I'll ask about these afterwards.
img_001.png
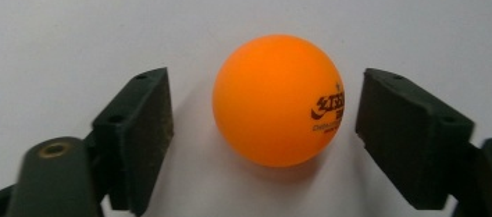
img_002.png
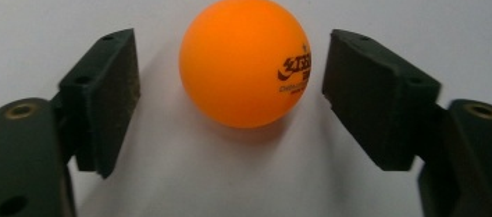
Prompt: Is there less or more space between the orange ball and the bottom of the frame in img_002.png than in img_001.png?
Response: more

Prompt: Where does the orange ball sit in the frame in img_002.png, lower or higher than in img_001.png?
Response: higher

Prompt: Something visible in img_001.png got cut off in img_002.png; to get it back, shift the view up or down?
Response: up

